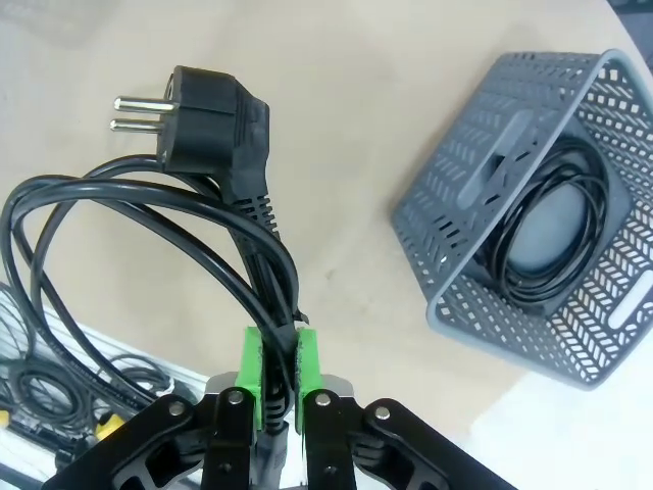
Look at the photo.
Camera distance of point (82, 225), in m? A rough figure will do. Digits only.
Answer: 0.29
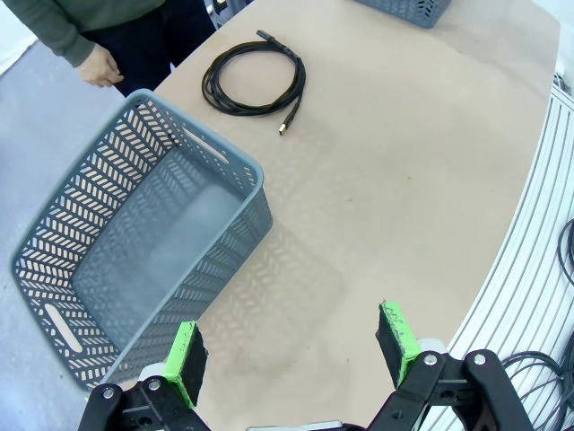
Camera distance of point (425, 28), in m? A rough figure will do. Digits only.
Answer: 0.48
